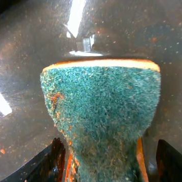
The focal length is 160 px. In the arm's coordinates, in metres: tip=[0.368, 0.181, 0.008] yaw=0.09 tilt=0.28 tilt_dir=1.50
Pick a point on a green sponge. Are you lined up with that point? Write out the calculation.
Green sponge: at (99, 111)
Where the gripper would land: (108, 149)
Error right in the picture ≈ -0.006 m
Error up in the picture ≈ 0.027 m
Picture right, in the arm's axes = (cos(yaw), sin(yaw)) = (cos(0.09), sin(0.09)) = (0.996, 0.090)
Picture up, in the arm's axes = (-sin(yaw), cos(yaw)) = (-0.090, 0.996)
Move = error right × picture right + error up × picture up = -0.006 × (0.996, 0.090) + 0.027 × (-0.090, 0.996) = (-0.008, 0.026) m
New position = tip + move = (0.368, 0.181) + (-0.008, 0.026) = (0.360, 0.207) m
Distance to move = √((-0.008)² + 0.026²) = 0.027 m
Lined up (within 0.02 m)? 0.027 ≥ 0.02, so no
